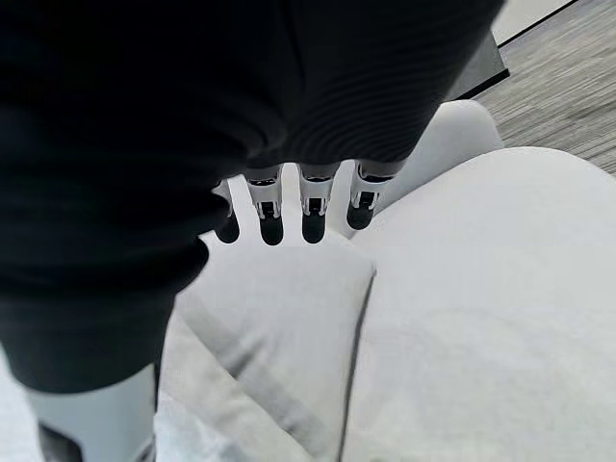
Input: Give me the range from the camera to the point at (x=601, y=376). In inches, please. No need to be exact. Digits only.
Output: 10
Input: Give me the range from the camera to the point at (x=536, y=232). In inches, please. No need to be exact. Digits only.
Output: 16
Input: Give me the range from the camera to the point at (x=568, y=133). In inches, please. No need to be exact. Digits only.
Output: 46
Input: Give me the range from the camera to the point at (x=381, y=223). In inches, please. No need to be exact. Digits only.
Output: 25
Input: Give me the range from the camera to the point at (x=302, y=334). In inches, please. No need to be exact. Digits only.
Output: 13
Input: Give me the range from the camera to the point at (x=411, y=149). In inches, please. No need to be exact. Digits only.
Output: 4
